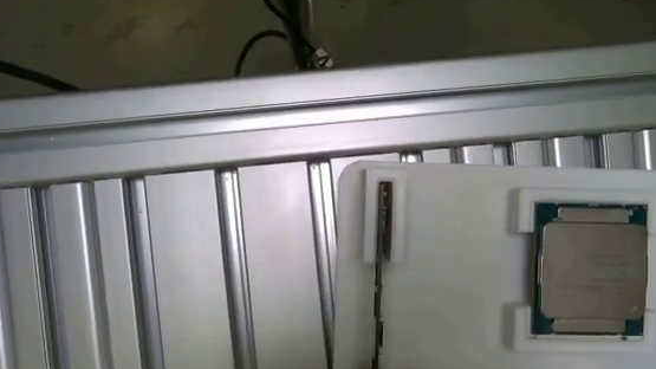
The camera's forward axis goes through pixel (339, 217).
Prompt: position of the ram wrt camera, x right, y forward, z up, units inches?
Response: (0.6, 7.5, -1.4)

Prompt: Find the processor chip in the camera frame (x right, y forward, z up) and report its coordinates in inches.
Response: (3.8, 7.1, -0.8)

